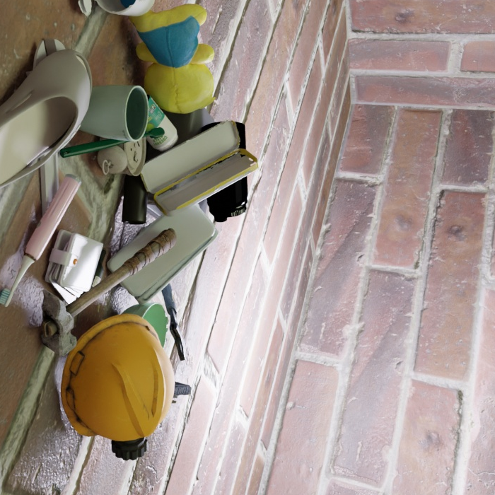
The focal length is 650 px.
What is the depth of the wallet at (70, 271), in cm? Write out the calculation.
Edge pixels: (84, 236), (66, 303)
Physical size parallel to the image plane ≈ 11.2 cm
Size in pixels = √((84 - 66)² + (303 - 236)²) = 69 px
Distance from the camera = focal length × physical size / size in pixels = 650 × 11.2 / 69 = 105.5 cm
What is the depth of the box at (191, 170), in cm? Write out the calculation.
Edge pixels: (143, 168), (257, 167)
Physical size parallel to the image plane ≈ 20.9 cm
Size in pixels = √((257 - 143)² + (168 - 167)²) = 114 px
Distance from the camera = focal length × physical size / size in pixels = 650 × 20.9 / 114 = 119.2 cm
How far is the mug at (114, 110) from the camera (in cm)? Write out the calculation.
Edge pixels: (82, 120), (147, 120)
Physical size parallel to the image plane ≈ 10.3 cm
Size in pixels = 147 - 82 = 65 px
Distance from the camera = focal length × physical size / size in pixels = 650 × 10.3 / 65 = 103.0 cm
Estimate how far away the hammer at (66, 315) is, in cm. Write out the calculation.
Edge pixels: (171, 228), (53, 351)
Physical size parallel to the image plane ≈ 28.2 cm
Size in pixels = √((171 - 53)² + (351 - 228)²) = 170 px
Distance from the camera = focal length × physical size / size in pixels = 650 × 28.2 / 170 = 107.8 cm
